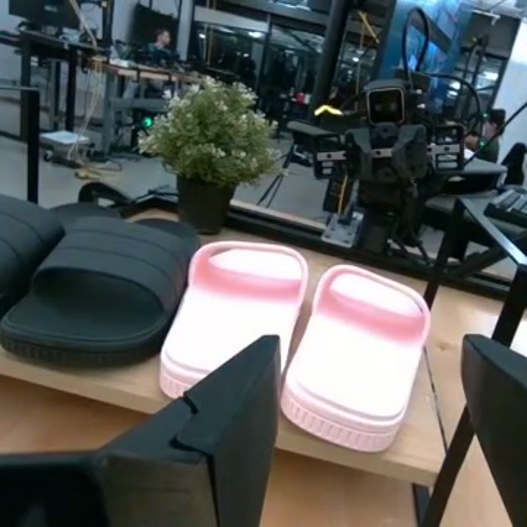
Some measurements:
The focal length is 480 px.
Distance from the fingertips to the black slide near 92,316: twenty-six centimetres.
